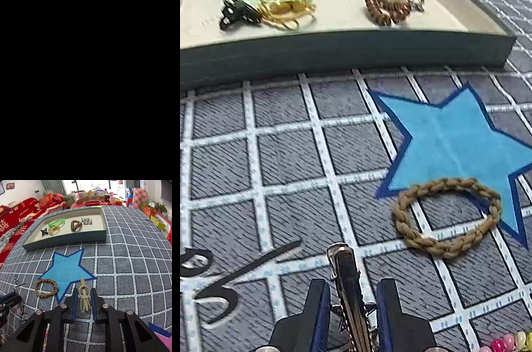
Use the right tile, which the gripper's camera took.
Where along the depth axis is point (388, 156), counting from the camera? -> about 7.8 in
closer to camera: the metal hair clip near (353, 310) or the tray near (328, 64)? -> the metal hair clip
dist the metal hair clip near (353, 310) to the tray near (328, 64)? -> about 6.8 in
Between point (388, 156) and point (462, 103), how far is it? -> about 3.3 in
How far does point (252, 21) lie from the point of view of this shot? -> about 10.6 in
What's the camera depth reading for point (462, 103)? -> about 9.5 in
